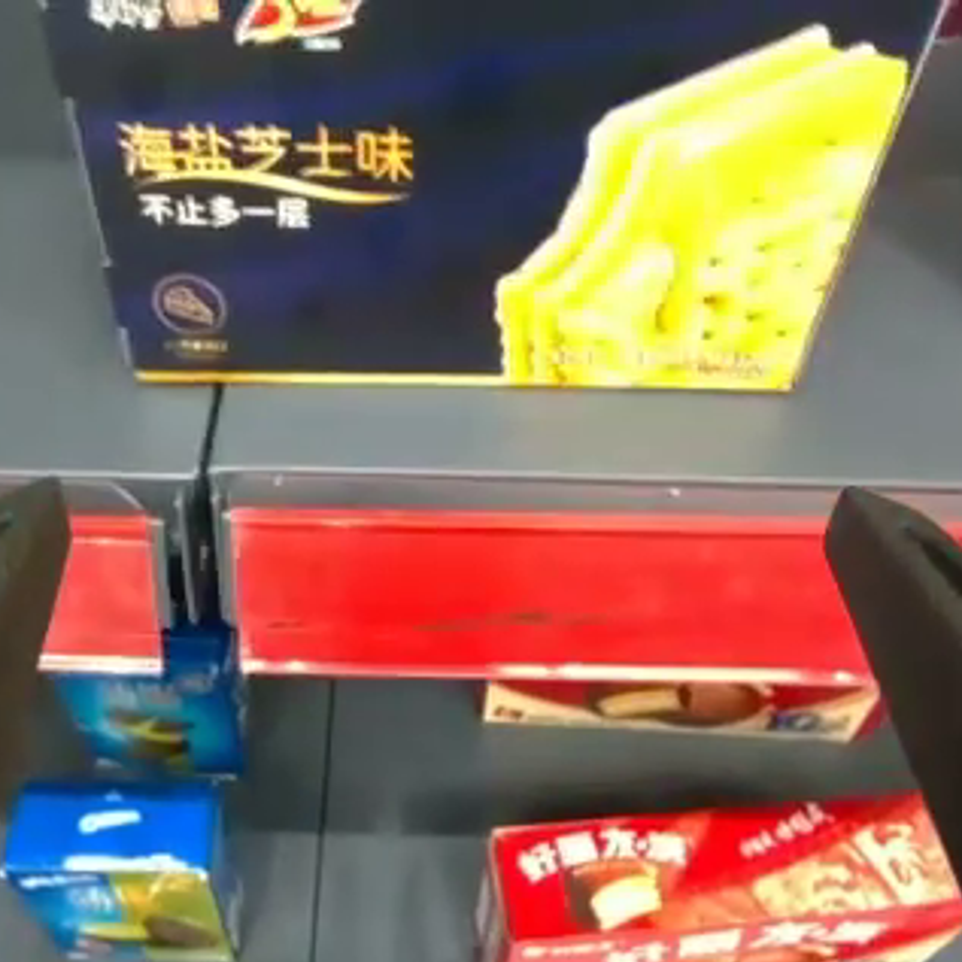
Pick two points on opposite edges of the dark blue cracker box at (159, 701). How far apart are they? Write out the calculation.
True size ≈ 9.9 cm
Endpoints: (62, 701), (241, 701)
Apparent size = 241 - 62 = 179 px
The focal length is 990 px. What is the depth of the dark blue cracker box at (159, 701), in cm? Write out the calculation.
Depth = focal length × true size / apparent size = 990 × 9.9 / 179 = 54.8 cm
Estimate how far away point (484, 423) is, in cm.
23.1
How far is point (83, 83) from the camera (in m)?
0.187
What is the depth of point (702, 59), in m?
0.179
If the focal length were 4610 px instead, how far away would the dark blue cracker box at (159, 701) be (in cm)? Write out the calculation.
Depth = focal length × true size / apparent size = 4610 × 9.9 / 179 = 255.0 cm
